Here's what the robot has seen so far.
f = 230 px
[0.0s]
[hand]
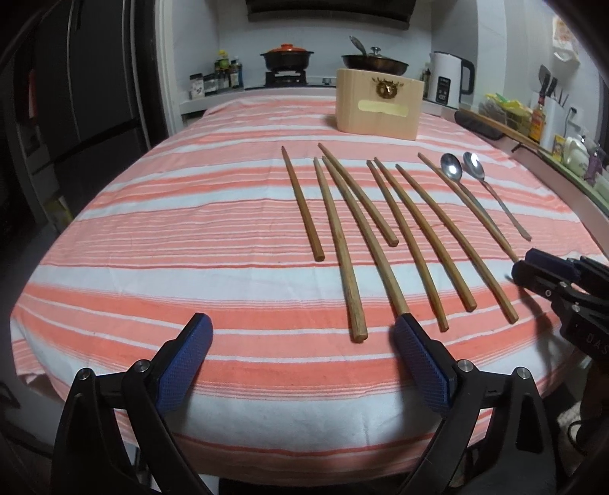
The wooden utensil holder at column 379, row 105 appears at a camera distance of 34.7 cm.
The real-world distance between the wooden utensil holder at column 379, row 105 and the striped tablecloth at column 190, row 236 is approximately 38.1 cm.
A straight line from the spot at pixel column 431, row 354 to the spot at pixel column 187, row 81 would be 110.4 cm long.
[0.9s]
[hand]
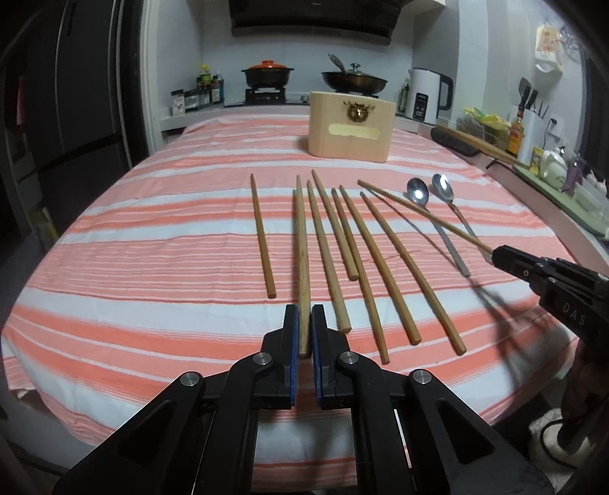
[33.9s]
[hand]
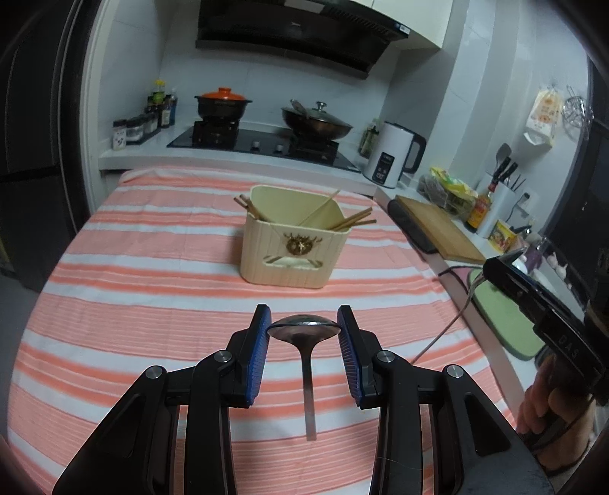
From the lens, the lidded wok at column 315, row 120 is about 79.9 cm away.
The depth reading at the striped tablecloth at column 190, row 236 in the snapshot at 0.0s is 17.0 cm.
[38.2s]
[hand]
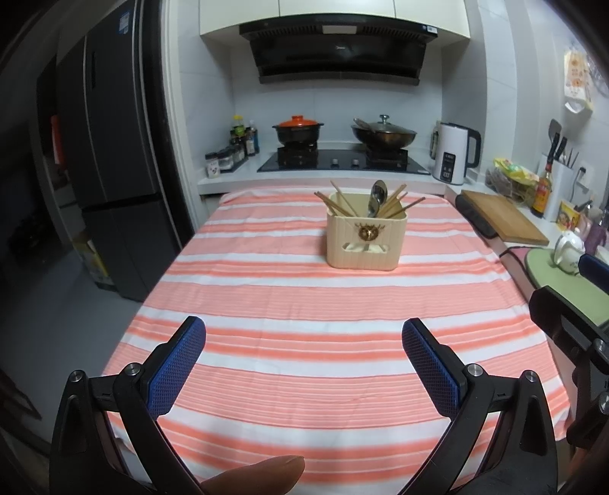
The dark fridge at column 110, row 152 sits 78.0 cm from the camera.
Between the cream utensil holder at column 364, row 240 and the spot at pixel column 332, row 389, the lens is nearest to the spot at pixel column 332, row 389.
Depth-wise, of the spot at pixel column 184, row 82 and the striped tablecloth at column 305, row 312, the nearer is the striped tablecloth at column 305, row 312.
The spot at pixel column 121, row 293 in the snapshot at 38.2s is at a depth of 141.4 cm.
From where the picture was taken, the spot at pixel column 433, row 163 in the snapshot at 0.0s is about 28.7 cm away.
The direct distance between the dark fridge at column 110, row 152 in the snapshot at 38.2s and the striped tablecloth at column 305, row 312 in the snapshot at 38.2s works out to 116.4 cm.
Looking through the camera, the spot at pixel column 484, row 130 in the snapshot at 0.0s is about 46.5 cm away.
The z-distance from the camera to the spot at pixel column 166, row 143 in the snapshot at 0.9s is 76.9 cm.
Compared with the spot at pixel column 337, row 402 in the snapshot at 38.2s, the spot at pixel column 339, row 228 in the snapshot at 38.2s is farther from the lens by 18.0 cm.
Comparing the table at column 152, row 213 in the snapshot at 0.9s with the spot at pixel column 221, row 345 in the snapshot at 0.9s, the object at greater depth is the table at column 152, row 213 in the snapshot at 0.9s.
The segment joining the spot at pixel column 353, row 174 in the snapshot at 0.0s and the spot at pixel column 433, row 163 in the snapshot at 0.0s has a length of 14.4 cm.
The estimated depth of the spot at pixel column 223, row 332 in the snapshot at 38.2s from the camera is 37.8 cm.
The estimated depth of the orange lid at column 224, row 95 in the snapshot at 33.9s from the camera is 74.6 cm.
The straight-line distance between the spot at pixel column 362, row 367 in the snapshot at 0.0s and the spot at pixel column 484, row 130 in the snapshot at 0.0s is 75.2 cm.
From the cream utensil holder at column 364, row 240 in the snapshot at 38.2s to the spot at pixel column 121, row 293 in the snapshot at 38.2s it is 183.8 cm.
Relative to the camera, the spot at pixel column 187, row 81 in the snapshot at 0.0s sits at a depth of 69.5 cm.
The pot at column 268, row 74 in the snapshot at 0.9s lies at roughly 82.5 cm from the camera.
